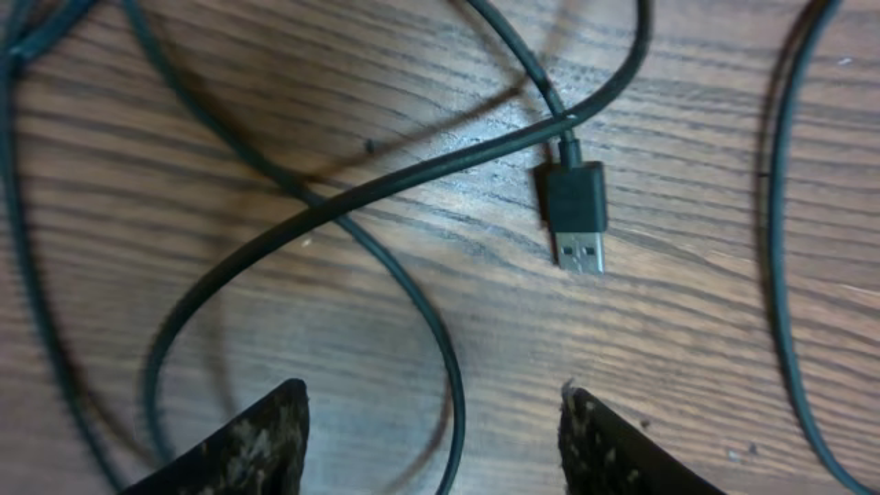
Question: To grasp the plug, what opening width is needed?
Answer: 1.5 cm

